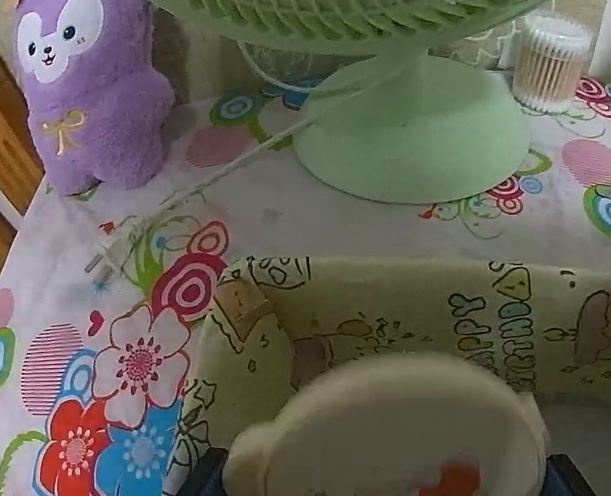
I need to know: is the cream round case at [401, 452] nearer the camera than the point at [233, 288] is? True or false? True.
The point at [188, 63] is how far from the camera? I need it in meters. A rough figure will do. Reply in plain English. Along the camera's viewing axis, the point at [188, 63] is 0.38m out.
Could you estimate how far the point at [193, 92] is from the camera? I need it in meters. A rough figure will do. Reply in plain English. The point at [193, 92] appears at a camera distance of 0.40m.
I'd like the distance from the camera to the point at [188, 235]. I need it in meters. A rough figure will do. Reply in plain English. The depth of the point at [188, 235] is 0.29m.
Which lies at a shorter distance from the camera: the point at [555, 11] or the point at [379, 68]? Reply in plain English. Comparing how far the point at [555, 11] and the point at [379, 68] are from the camera, the nearer is the point at [379, 68].
